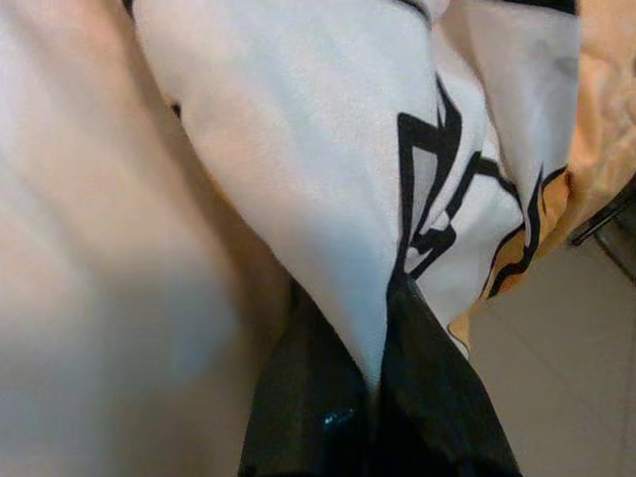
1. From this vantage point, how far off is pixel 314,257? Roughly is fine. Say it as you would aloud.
Six centimetres
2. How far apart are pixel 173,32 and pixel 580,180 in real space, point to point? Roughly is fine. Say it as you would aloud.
Twenty centimetres
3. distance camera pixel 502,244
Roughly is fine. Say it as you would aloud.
Fifteen centimetres
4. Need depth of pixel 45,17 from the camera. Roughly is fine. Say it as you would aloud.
Eight centimetres
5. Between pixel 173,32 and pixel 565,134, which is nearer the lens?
Pixel 173,32
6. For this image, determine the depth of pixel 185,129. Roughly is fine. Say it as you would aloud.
Seven centimetres
